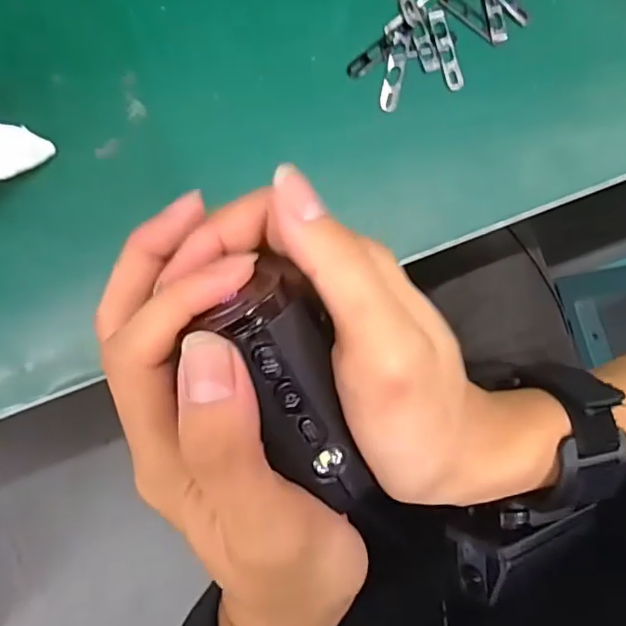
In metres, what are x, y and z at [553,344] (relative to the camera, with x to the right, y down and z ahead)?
(0.202, 0.026, 0.444)

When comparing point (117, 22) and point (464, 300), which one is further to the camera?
point (464, 300)

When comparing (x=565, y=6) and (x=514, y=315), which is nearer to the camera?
(x=565, y=6)

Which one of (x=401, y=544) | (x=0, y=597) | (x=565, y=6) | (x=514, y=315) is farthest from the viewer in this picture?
(x=0, y=597)

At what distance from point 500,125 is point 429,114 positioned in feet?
0.133

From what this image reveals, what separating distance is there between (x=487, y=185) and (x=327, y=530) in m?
0.207

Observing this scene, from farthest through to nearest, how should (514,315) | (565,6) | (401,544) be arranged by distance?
(514,315) > (565,6) > (401,544)

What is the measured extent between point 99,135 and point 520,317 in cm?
34.4

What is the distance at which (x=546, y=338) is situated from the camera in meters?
0.444

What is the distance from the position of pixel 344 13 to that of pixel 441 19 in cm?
5.5

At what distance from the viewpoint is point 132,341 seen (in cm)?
15.6

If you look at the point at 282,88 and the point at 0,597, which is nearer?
the point at 282,88

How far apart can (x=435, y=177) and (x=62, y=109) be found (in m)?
0.203

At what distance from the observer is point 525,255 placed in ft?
1.567

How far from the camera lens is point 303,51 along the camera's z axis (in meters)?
0.295

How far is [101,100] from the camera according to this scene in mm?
295

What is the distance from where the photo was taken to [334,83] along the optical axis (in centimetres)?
29.6

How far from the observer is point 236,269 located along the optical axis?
0.556ft

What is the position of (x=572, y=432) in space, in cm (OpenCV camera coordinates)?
(9.5, 4.3, 19.4)

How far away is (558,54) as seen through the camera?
0.292 metres

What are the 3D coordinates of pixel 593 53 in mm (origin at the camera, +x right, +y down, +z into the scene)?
(163, -151, 294)

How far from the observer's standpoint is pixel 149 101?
297 mm

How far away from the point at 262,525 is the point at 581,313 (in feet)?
2.998
